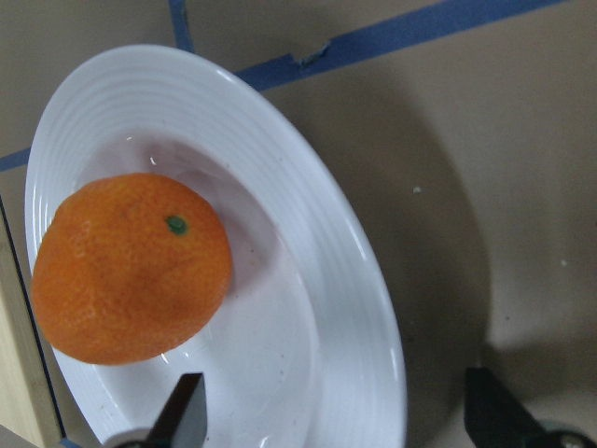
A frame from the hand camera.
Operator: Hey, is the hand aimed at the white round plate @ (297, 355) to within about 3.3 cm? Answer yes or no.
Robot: Yes.
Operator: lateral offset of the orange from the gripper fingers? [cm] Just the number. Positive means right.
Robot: -6.6
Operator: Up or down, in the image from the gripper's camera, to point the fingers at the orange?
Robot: up
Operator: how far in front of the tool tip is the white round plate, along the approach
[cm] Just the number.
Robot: 1.6
